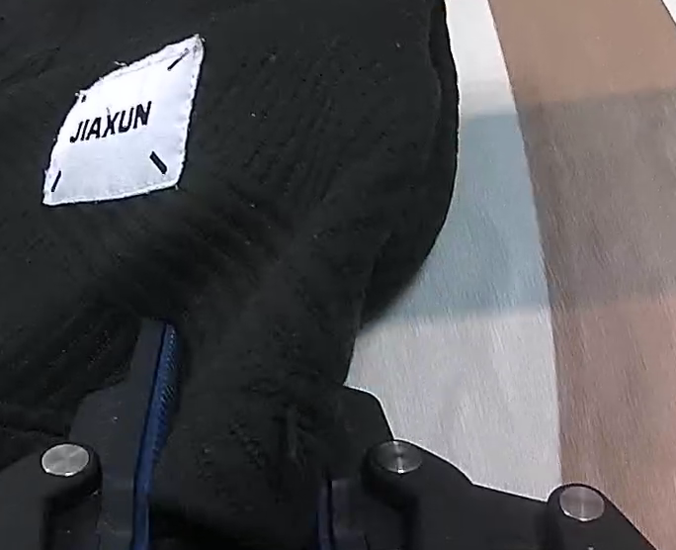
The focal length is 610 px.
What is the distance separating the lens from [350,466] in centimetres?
8.8

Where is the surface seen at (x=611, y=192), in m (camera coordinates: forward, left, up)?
(0.159, -0.079, 0.021)

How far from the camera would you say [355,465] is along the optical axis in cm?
8.8

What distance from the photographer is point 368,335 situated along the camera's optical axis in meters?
0.159

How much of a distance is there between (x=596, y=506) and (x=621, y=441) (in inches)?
2.35

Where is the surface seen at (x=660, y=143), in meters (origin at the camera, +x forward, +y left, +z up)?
(0.162, -0.100, 0.035)

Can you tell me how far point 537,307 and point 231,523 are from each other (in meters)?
0.094

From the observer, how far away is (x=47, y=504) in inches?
2.65

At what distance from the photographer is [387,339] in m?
0.157

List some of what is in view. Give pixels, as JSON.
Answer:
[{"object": "white JIAXUN label", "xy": [123, 133]}]

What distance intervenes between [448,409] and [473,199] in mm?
62

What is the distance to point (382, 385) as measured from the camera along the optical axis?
5.94 inches

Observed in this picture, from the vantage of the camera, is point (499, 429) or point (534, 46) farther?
point (534, 46)

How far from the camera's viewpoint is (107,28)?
0.270 m

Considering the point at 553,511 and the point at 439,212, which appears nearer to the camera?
the point at 553,511

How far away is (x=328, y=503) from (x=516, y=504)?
27mm

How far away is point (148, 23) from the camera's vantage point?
0.854ft

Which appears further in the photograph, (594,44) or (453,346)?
(594,44)
